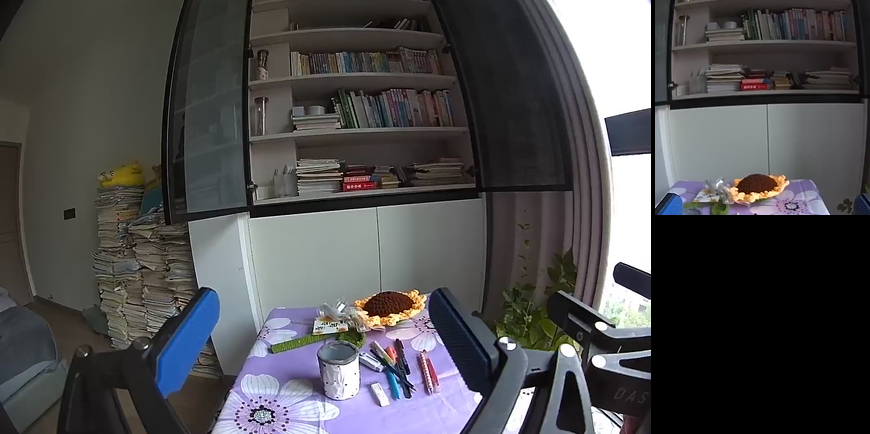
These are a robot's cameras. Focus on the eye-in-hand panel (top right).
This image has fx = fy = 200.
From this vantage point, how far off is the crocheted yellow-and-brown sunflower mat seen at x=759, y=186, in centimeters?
63.1 centimeters
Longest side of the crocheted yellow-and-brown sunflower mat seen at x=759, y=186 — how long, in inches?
7.8 inches
